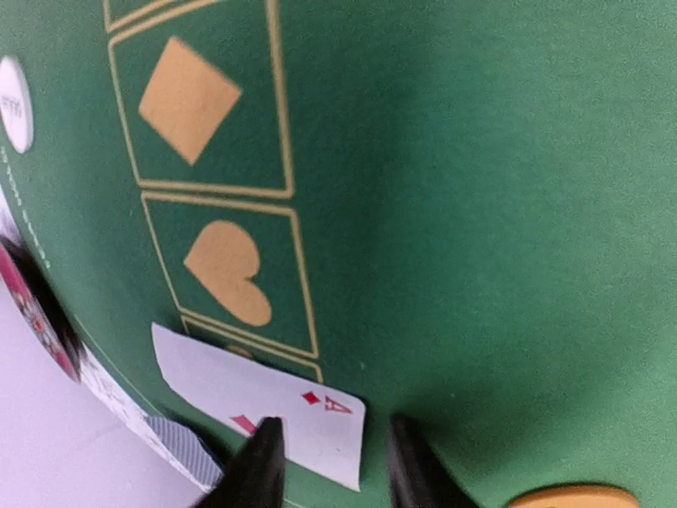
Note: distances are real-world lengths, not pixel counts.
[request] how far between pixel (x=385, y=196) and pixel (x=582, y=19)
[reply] Around 4.4 cm
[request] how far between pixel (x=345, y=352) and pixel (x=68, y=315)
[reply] Around 23.7 cm
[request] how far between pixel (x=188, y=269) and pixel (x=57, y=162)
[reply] Around 8.4 cm
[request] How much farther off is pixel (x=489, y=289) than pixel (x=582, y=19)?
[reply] Around 2.7 cm
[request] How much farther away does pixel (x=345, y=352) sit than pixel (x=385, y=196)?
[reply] Around 2.4 cm
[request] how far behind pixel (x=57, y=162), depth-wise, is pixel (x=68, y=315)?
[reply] Around 9.7 cm
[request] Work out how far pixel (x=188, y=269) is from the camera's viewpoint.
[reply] Around 10.0 cm
